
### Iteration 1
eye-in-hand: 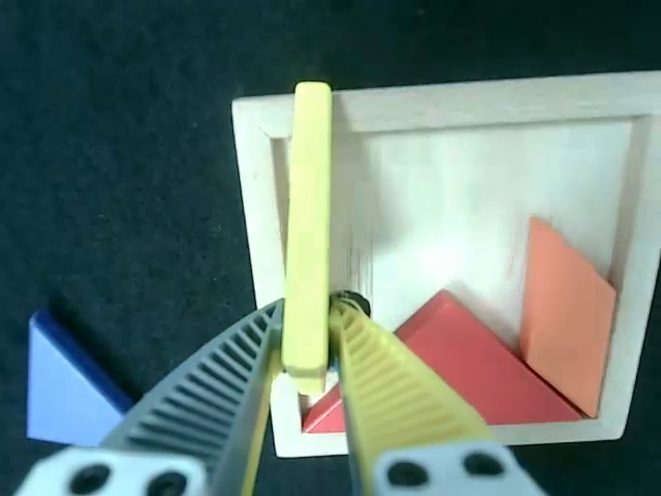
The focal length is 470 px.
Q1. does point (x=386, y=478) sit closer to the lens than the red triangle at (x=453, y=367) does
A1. yep

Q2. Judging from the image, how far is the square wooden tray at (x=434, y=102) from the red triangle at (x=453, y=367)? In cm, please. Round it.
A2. approximately 8 centimeters


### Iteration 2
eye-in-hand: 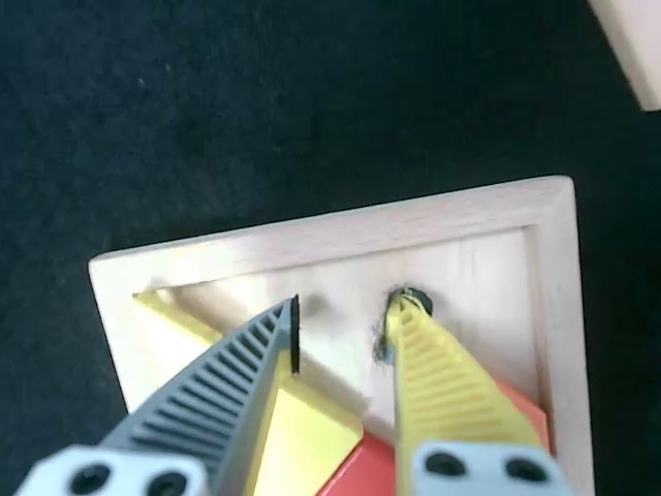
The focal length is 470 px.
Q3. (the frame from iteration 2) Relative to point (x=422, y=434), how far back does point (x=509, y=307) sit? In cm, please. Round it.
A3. approximately 3 centimeters


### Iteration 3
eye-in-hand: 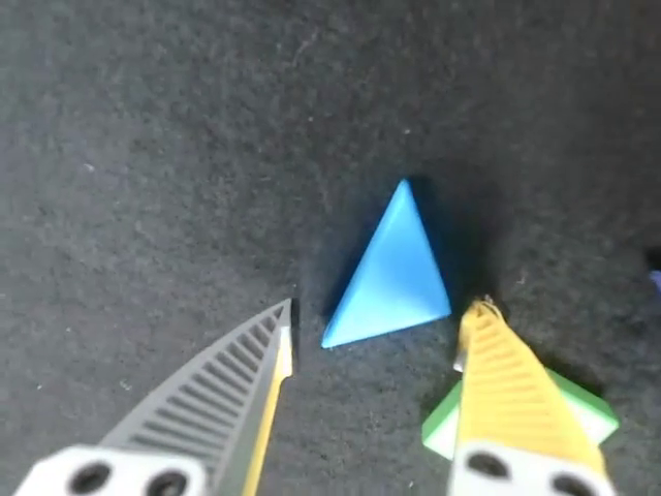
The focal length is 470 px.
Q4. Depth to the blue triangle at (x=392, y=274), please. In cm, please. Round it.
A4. approximately 11 centimeters

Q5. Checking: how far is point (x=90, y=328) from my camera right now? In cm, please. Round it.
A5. approximately 14 centimeters

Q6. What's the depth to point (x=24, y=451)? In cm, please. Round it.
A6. approximately 17 centimeters


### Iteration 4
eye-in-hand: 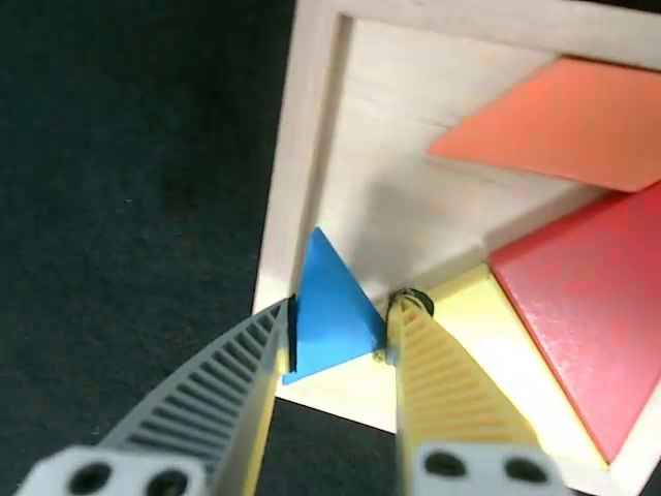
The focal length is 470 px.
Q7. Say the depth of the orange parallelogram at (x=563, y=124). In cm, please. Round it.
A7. approximately 11 centimeters

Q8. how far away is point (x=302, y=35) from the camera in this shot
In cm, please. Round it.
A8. approximately 11 centimeters


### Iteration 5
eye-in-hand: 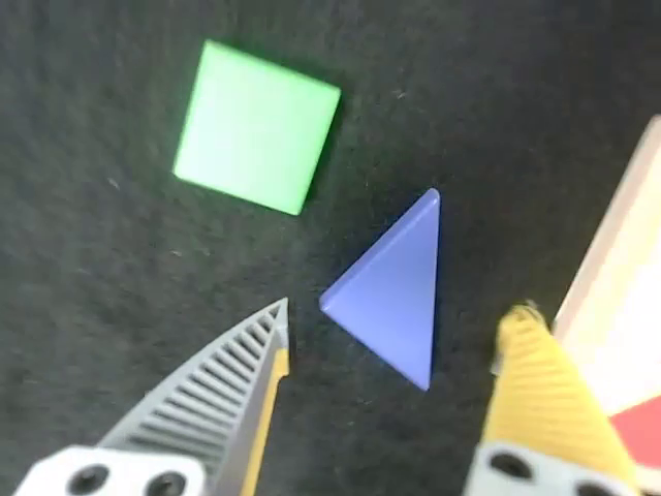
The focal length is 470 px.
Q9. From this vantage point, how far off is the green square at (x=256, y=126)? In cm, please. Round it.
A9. approximately 12 centimeters

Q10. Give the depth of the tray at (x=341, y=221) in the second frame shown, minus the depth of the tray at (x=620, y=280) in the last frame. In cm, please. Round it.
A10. -3 centimeters

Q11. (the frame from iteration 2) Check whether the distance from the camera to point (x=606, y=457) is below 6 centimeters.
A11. nope


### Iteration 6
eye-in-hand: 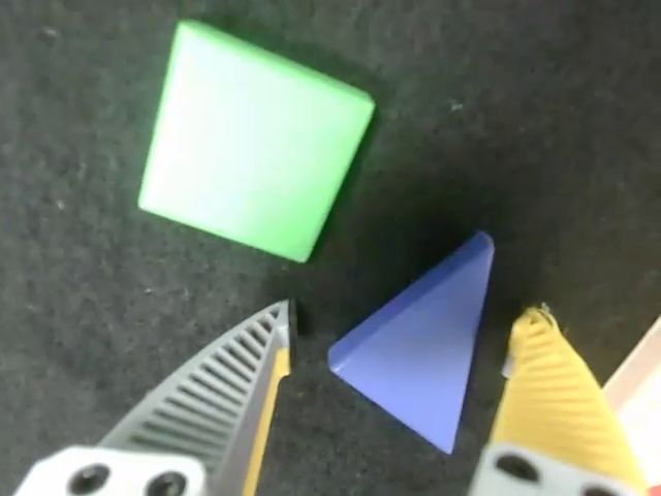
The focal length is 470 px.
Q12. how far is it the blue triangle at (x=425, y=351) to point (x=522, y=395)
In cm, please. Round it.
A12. approximately 2 centimeters

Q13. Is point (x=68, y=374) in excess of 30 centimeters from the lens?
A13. nope

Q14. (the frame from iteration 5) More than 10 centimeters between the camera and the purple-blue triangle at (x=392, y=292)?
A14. yep

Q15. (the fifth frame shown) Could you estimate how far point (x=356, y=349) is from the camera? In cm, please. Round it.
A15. approximately 15 centimeters

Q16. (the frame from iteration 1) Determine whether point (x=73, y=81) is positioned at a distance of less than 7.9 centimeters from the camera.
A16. nope

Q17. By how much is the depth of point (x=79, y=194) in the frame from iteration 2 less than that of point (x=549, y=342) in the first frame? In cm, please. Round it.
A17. 3 centimeters

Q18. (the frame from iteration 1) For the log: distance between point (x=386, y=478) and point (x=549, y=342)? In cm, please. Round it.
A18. approximately 9 centimeters

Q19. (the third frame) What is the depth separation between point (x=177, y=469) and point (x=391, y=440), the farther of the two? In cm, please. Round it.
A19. approximately 6 centimeters

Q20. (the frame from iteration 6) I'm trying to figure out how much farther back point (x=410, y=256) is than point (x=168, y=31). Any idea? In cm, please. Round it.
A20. approximately 2 centimeters

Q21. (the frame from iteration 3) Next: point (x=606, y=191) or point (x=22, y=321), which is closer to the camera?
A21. point (x=606, y=191)

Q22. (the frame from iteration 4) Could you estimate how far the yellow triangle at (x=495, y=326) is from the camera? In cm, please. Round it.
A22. approximately 12 centimeters

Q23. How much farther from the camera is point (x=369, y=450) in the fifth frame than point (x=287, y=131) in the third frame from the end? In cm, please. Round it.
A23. 4 centimeters

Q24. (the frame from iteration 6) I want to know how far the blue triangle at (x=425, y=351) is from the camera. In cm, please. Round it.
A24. approximately 11 centimeters

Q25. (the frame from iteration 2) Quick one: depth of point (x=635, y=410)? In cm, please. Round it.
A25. approximately 12 centimeters

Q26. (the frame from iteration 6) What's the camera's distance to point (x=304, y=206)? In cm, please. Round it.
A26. approximately 9 centimeters

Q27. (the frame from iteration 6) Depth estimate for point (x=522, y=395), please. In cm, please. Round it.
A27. approximately 9 centimeters

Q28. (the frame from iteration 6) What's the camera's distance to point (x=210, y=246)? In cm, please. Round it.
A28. approximately 10 centimeters

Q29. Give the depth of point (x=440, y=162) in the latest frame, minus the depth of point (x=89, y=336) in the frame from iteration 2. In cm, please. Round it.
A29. -3 centimeters

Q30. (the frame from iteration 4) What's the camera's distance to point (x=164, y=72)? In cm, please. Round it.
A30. approximately 12 centimeters

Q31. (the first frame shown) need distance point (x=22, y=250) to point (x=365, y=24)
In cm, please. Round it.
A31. approximately 12 centimeters

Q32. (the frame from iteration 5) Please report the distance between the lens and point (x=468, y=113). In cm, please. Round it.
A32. approximately 12 centimeters

